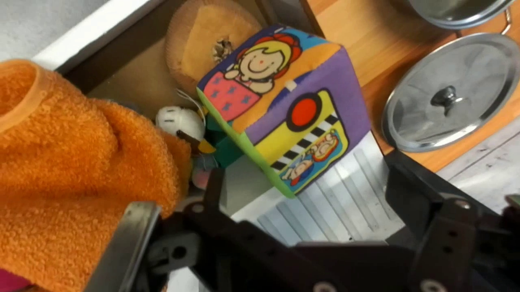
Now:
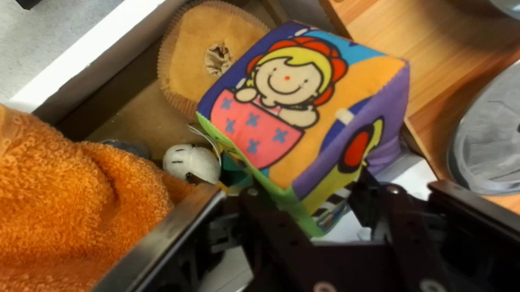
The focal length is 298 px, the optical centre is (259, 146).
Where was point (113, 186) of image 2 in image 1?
[118, 138]
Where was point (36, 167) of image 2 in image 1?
[63, 116]
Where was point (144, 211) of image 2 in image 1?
[148, 157]
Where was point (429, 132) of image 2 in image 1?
[371, 102]
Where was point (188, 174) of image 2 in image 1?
[178, 131]
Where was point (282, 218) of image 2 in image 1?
on the gripper
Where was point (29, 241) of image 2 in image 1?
[47, 181]
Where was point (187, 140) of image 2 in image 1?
[176, 102]
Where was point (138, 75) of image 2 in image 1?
[134, 41]
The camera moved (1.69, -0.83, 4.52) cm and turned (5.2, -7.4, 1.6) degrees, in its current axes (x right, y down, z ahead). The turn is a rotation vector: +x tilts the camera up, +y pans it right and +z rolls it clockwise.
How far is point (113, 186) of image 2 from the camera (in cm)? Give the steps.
Match in image 1: (118, 138)
Lens distortion: small
Without the rotation = (118, 138) rotated by (-5.2, 7.4, -1.6) degrees = (163, 168)
Shift in x = 163 − 113 = 50 px
Pixels from centre = 163 − 259 = -96 px
Depth = (focal length × move right − pixels from centre × move ahead) / shift = (298 × 1.69 − (-96) × 4.52) / 50 = (503.62 − (-433.92)) / 50 = 937.54 / 50 = 18.8 cm
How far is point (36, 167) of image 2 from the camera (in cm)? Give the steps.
Match in image 1: (63, 116)
Lens distortion: small
Without the rotation = (63, 116) rotated by (-5.2, 7.4, -1.6) degrees = (114, 149)
Shift in x = 114 − 36 = 78 px
Pixels from centre = 114 − 259 = -145 px
Depth = (focal length × move right − pixels from centre × move ahead) / shift = (298 × 1.69 − (-145) × 4.52) / 78 = (503.62 − (-655.4)) / 78 = 1159.02 / 78 = 14.9 cm
